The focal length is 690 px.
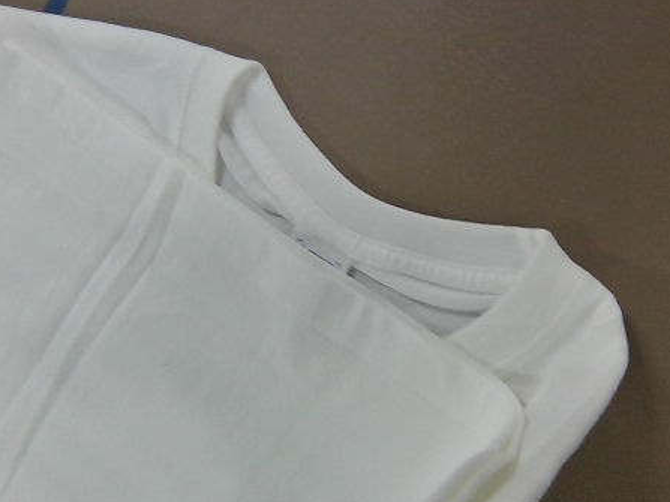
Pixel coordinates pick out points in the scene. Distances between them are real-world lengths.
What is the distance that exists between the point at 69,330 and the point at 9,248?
52mm

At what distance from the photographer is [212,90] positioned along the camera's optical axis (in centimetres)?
30.8

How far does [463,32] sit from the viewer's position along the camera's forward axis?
28.2 centimetres

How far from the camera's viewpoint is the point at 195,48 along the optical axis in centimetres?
30.9

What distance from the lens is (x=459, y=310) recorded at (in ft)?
0.920

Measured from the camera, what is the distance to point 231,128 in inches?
12.24

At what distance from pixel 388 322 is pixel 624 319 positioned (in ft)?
0.305

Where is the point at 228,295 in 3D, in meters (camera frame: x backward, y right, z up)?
(-0.313, -0.048, -0.020)

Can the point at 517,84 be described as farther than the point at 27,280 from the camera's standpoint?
No

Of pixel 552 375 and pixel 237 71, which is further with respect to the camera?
pixel 237 71

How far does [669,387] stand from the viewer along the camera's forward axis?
259 millimetres

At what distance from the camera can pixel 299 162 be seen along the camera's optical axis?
0.302m

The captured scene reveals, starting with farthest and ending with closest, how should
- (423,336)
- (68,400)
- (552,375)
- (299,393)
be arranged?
(68,400), (299,393), (423,336), (552,375)

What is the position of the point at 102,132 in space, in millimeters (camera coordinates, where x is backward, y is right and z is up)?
(-330, -108, 55)

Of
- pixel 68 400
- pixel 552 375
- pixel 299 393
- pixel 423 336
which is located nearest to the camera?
pixel 552 375

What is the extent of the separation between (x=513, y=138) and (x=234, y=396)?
165mm

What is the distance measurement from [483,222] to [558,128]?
0.154 feet

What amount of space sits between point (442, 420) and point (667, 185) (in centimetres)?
12.7

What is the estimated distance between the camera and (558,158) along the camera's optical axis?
0.892 ft

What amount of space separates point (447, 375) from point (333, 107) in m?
0.123

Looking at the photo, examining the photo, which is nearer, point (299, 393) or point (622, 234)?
point (622, 234)

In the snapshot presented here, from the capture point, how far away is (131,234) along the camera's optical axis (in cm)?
32.8

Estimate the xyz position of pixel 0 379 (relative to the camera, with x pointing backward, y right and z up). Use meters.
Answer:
(-0.355, -0.168, -0.065)
